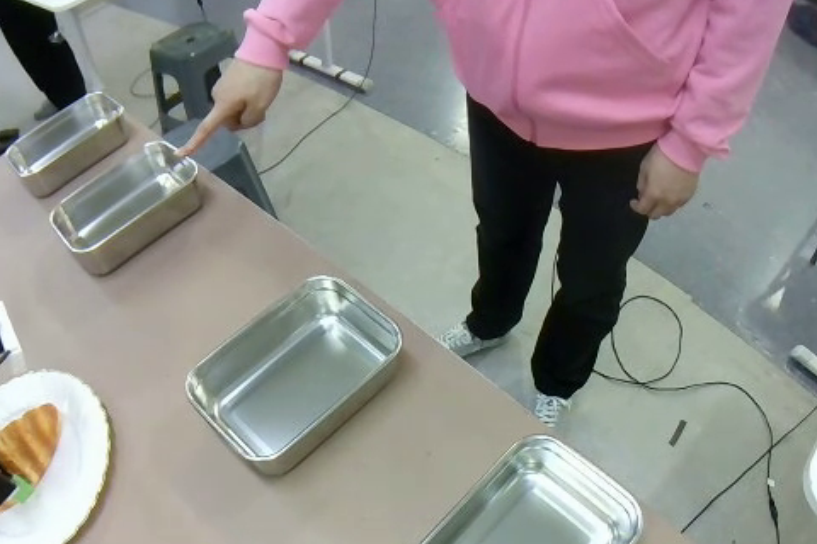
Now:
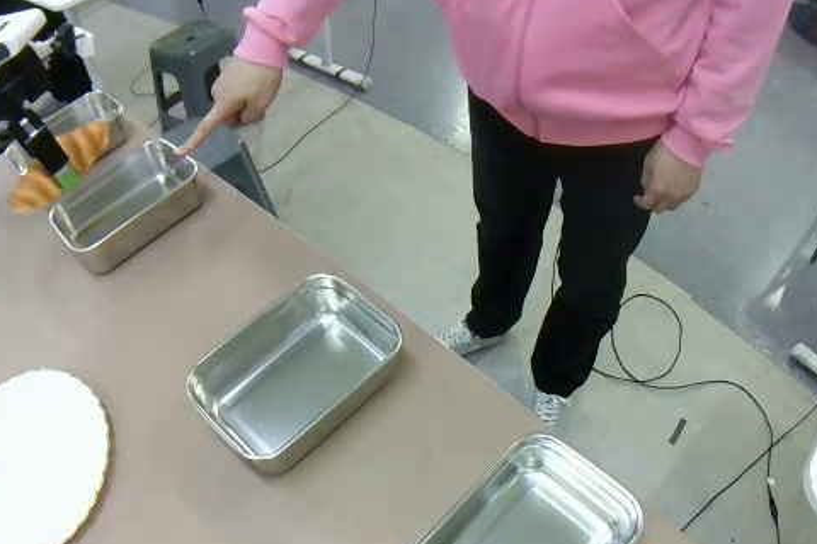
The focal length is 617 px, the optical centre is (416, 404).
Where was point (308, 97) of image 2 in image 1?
[308, 99]
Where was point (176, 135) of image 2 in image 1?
[176, 136]
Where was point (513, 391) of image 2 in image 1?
[513, 393]
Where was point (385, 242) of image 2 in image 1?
[385, 243]
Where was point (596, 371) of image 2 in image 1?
[596, 373]
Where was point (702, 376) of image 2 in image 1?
[701, 378]
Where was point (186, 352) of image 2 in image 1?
[187, 354]
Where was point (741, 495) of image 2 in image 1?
[741, 497]
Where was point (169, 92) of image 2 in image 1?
[169, 93]
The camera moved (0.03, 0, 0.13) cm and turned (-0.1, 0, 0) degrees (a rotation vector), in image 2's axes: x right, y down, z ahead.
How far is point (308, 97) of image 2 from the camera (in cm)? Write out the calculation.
Same point in image 1: (308, 99)
Lens distortion: too large to triangulate
Depth by eye ≈ 225.9 cm
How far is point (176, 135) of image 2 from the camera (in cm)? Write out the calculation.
Same point in image 1: (176, 136)
Lens distortion: too large to triangulate
Depth by eye ≈ 147.9 cm
